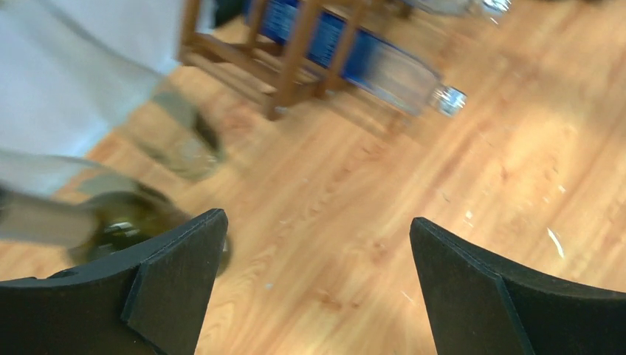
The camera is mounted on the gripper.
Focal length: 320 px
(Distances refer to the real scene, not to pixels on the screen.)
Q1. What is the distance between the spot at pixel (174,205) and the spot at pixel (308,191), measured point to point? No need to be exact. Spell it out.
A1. nineteen centimetres

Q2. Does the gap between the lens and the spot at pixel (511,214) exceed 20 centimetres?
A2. yes

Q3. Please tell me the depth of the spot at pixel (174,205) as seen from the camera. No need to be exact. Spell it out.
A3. forty-five centimetres

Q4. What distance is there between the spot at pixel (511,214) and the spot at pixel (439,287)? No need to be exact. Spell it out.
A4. thirty-six centimetres

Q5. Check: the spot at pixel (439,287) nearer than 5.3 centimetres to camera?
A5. no

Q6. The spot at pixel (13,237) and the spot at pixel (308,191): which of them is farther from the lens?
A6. the spot at pixel (308,191)

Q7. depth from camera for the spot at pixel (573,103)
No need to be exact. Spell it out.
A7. forty-four centimetres

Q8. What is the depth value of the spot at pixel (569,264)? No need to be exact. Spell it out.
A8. thirty-eight centimetres

